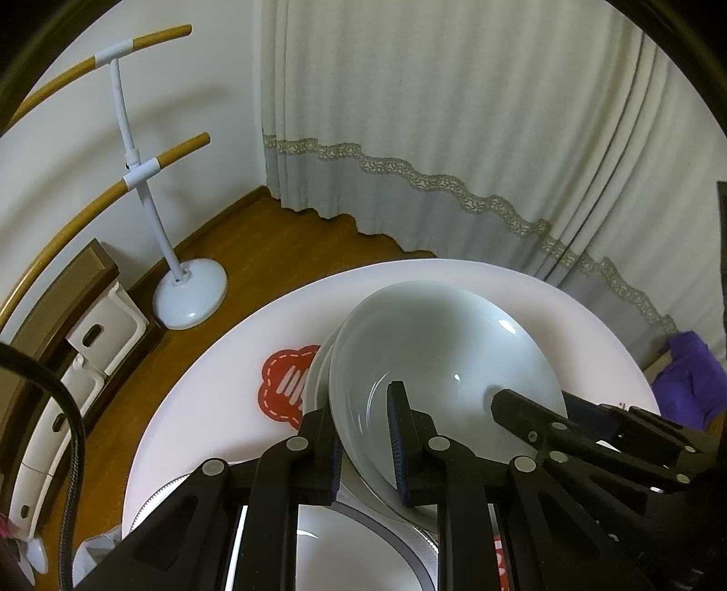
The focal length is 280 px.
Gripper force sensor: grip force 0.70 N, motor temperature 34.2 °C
<question>What distance is the white floor stand at (186,291) from the camera at? I need it in m. Reply in plain English.</question>
<answer>The camera's distance to the white floor stand at (186,291) comes out to 1.072 m.</answer>
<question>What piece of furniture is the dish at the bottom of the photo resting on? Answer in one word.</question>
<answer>Table</answer>
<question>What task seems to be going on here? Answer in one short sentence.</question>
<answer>The gripper seems to be picking up or placing a white bowl.</answer>
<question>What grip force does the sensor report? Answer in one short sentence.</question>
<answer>The sensor reports a grip force of 0.70 N.</answer>
<question>Straight-line distance, the point at (558,137) to the white floor stand at (186,291)? I need it in m. Reply in plain English.</question>
<answer>The straight-line distance between the point at (558,137) and the white floor stand at (186,291) is 1.505 m.</answer>
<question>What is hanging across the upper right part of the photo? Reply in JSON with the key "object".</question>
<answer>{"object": "curtain"}</answer>
<question>How far from the grey-rimmed plate at (364,550) is the point at (246,258)? I need it in m. Reply in plain English.</question>
<answer>Going straight from the point at (246,258) to the grey-rimmed plate at (364,550) covers 1.330 m.</answer>
